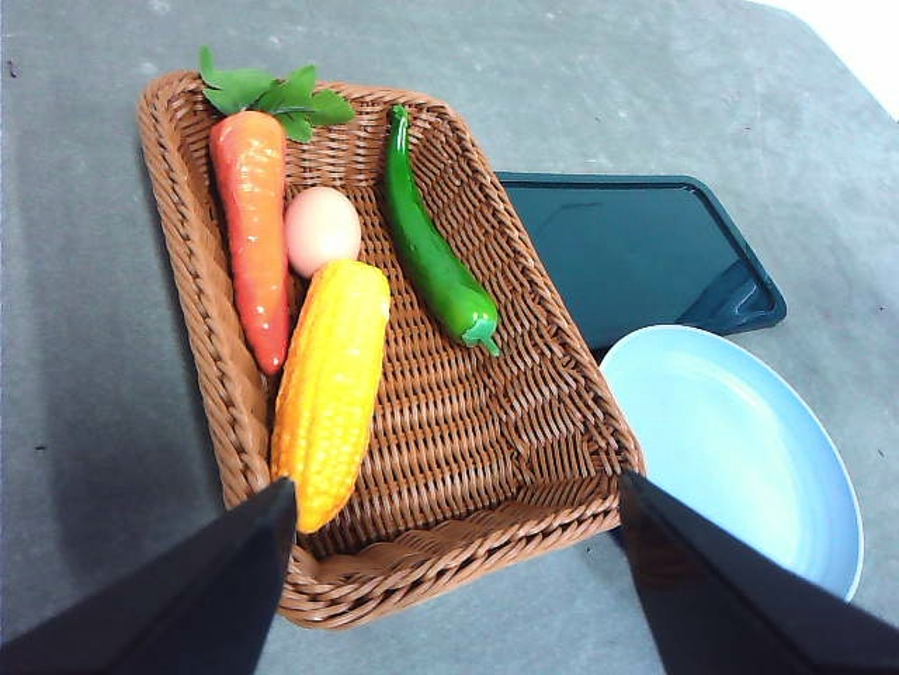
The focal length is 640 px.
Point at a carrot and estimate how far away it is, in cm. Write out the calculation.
Location: (253, 234)
Endpoints: (247, 111), (252, 354)
Size in pixels = √((252 - 247)² + (354 - 111)²) = 243 px
Actual size ≈ 13.0 cm
Distance = focal length × actual size / size in pixels = 640 × 13.0 / 243 = 34.2 cm
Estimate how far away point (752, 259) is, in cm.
57.5
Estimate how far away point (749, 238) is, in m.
0.608
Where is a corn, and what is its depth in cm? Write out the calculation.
Location: (333, 390)
Endpoints: (301, 533), (353, 260)
Size in pixels = √((353 - 301)² + (533 - 260)²) = 278 px
Actual size ≈ 13.7 cm
Distance = focal length × actual size / size in pixels = 640 × 13.7 / 278 = 31.5 cm
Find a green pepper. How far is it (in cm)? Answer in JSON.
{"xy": [434, 259], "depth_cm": 38.7}
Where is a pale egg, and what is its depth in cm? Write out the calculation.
Location: (322, 231)
Endpoints: (285, 239), (359, 220)
Size in pixels = √((359 - 285)² + (239 - 220)²) = 76 px
Actual size ≈ 4.3 cm
Distance = focal length × actual size / size in pixels = 640 × 4.3 / 76 = 36.2 cm
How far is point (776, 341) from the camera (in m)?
0.535
